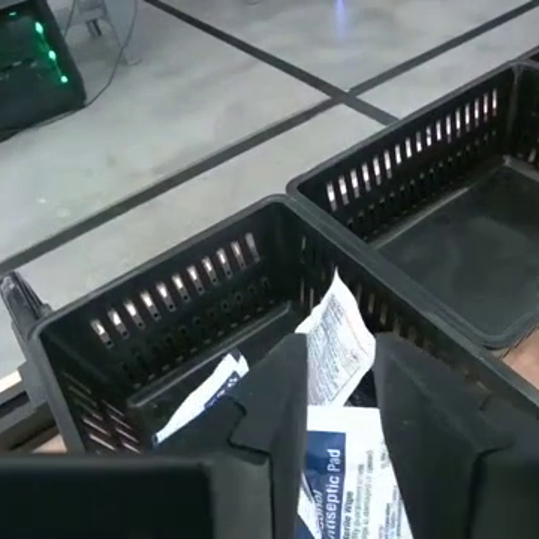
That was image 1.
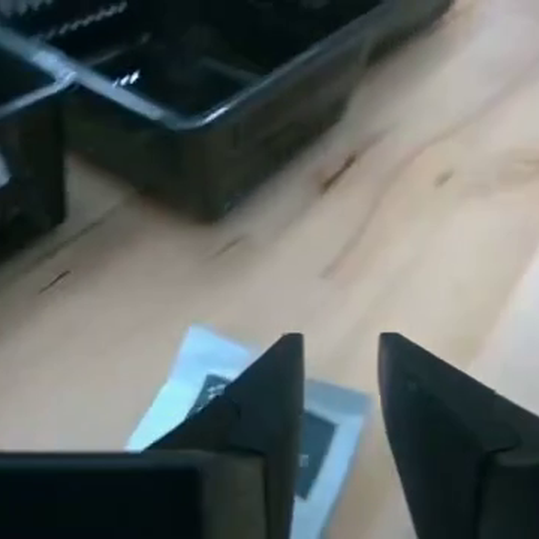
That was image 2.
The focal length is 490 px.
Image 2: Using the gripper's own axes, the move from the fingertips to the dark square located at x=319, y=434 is 5mm left, 27mm down and 8mm forward.
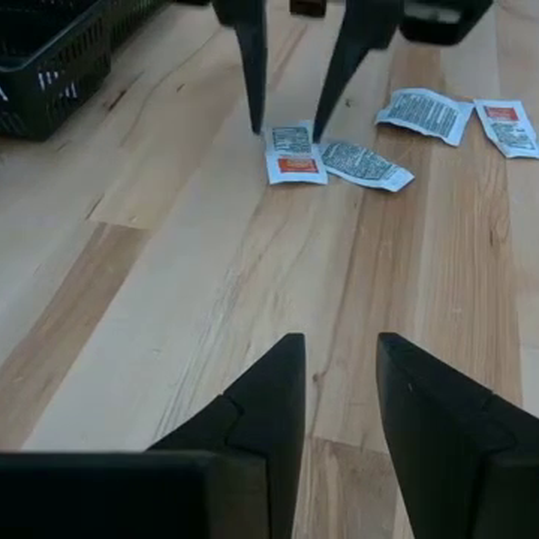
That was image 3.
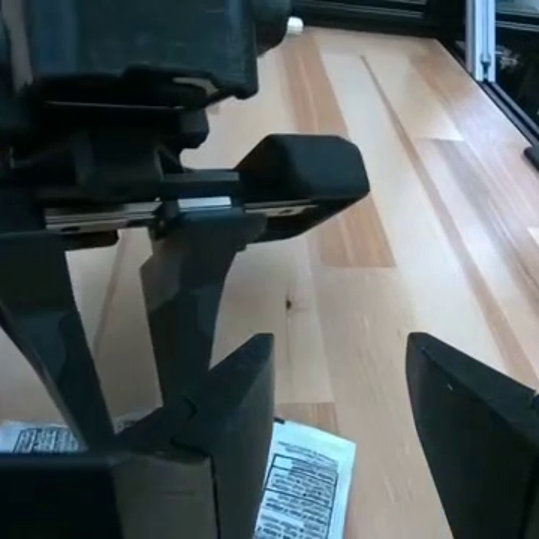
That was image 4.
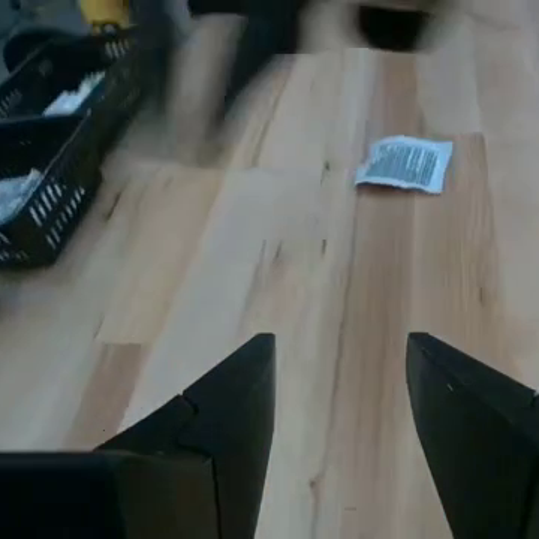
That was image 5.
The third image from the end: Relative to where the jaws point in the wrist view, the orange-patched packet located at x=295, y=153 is 24mm up.
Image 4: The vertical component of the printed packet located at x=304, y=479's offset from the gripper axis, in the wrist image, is 59mm down.
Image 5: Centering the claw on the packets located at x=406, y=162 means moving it 58mm right and 17mm up.
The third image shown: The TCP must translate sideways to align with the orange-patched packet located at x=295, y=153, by 13mm left.
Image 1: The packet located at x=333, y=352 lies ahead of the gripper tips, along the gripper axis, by 43mm.
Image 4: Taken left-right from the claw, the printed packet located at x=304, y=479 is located 9mm left.
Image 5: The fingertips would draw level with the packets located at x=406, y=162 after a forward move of 221mm.
